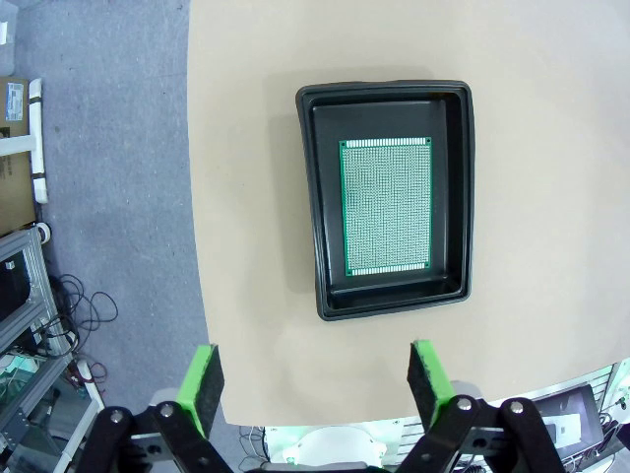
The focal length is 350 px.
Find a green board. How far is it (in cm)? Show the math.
Position in the image: (386, 171)
Edges: (385, 139), (391, 271)
Size in pixels = sqrt((391 - 385)**2 + (271 - 139)**2) = 132 px
Actual size ~ 11.8 cm
Depth = focal length * actual size / size in pixels = 350 * 11.8 / 132 = 31.3 cm
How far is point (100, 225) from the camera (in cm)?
117.0
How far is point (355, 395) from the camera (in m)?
0.365
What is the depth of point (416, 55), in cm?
26.3
